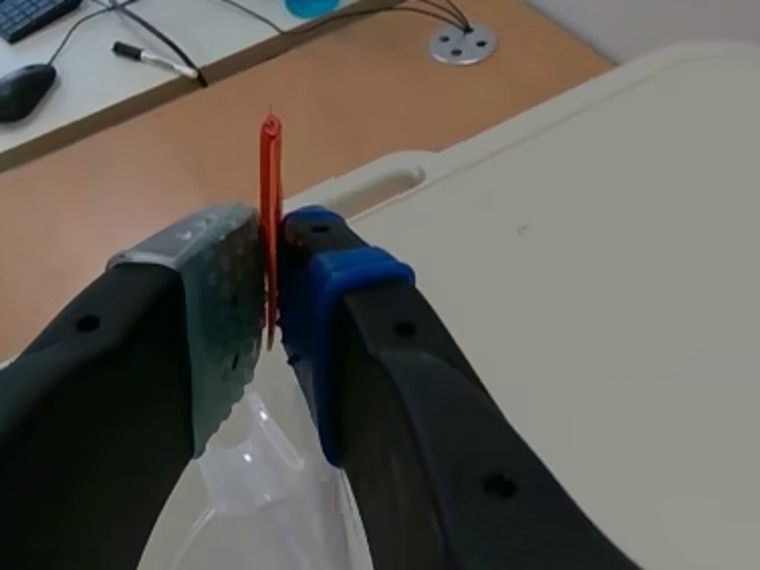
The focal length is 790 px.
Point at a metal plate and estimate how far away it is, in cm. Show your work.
Location: (458, 47)
Edges: (430, 45), (496, 45)
Span in the image = 496 - 430 = 66 px
True span: about 7.3 cm
Depth = focal length * true span / span in the image = 790 * 7.3 / 66 = 87.4 cm
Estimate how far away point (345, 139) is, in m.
0.80
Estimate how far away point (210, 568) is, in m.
0.23
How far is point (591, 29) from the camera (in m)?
0.83
